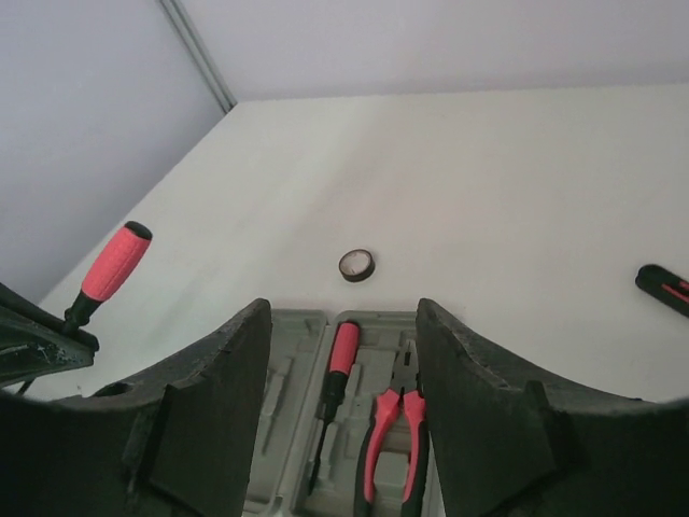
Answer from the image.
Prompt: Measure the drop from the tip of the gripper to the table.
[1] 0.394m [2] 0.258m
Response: [2]

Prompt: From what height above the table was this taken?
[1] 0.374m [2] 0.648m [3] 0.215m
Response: [1]

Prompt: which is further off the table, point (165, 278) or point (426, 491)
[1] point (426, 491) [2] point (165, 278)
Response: [1]

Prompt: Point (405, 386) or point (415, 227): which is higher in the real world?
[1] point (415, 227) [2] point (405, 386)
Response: [2]

